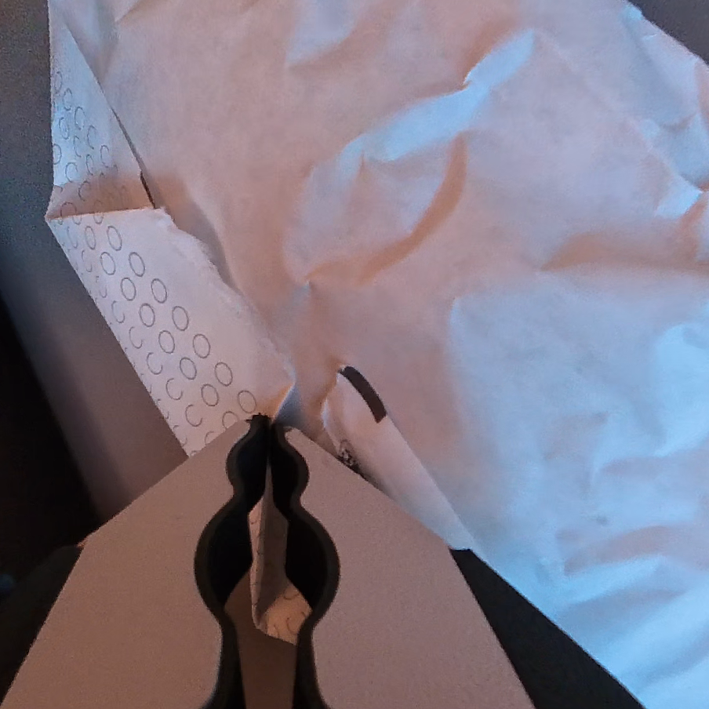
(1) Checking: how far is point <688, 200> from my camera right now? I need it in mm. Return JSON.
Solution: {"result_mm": 106}
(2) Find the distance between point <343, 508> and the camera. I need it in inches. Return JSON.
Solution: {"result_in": 4.0}
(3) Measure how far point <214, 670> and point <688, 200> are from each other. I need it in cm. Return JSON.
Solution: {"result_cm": 9.4}
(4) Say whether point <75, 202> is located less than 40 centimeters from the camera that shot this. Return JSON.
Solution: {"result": true}
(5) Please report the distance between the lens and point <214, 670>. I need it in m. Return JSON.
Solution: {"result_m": 0.068}
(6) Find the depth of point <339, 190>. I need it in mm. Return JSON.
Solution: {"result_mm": 126}
